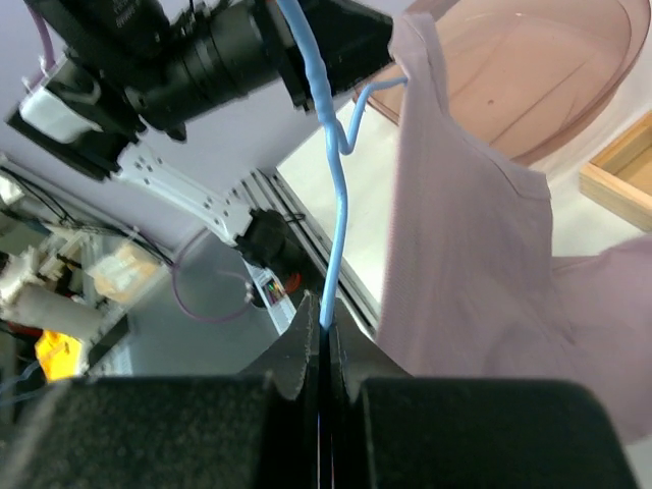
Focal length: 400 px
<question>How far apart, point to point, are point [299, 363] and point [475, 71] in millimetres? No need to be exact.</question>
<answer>around 778 millimetres</answer>
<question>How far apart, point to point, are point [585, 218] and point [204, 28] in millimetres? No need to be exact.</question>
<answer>around 498 millimetres</answer>
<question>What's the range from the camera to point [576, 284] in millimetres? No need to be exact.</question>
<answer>around 480 millimetres</answer>
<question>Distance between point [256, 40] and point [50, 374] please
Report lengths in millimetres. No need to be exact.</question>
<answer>around 1297 millimetres</answer>
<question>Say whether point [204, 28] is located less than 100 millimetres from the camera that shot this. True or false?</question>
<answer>false</answer>
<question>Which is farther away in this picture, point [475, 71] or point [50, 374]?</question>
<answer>point [50, 374]</answer>
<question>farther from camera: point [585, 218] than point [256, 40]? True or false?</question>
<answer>true</answer>
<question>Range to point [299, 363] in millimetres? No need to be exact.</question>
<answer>around 83 millimetres</answer>
